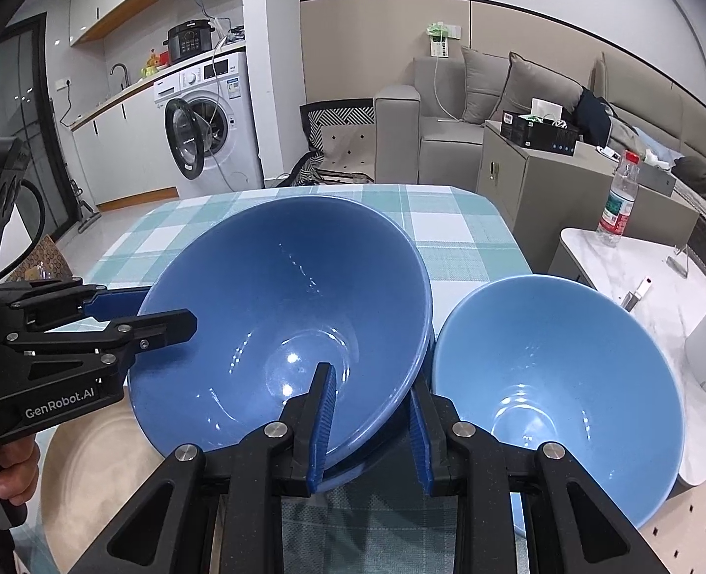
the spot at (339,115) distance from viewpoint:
173.9cm
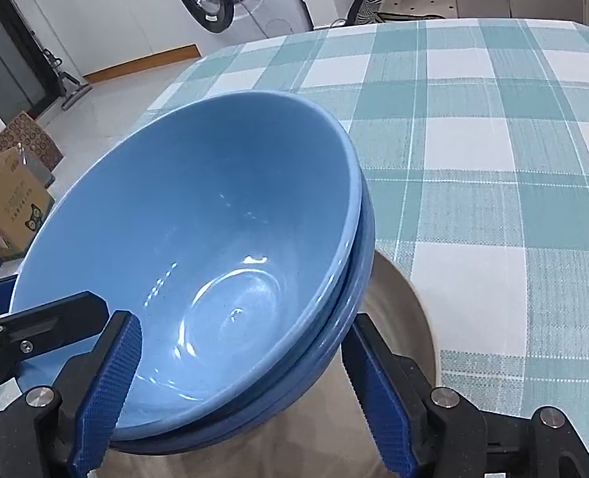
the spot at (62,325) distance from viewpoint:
13.2cm
